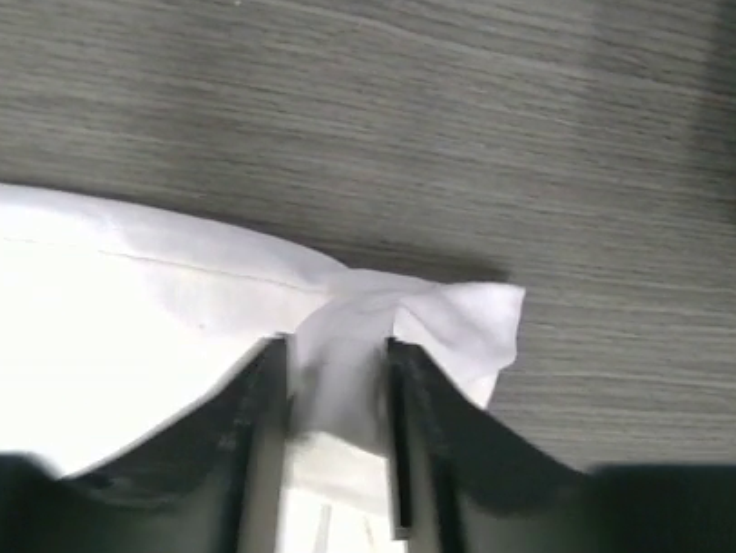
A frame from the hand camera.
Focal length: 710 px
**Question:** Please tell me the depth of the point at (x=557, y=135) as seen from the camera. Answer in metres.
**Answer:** ~0.216 m.

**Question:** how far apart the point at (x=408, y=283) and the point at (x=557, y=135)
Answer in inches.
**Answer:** ~2.6 in.

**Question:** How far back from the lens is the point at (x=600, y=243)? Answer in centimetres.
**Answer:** ~22.7 cm.

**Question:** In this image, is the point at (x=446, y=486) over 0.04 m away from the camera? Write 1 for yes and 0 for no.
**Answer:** 1

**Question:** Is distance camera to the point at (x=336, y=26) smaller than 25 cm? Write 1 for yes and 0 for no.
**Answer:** 1

